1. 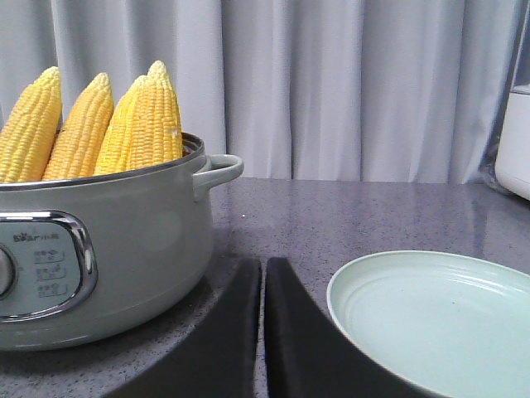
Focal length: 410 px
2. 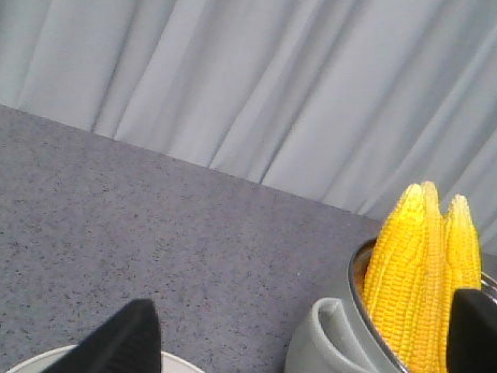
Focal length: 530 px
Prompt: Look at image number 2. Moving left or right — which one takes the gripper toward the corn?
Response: right

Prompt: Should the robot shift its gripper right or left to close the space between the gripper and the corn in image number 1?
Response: left

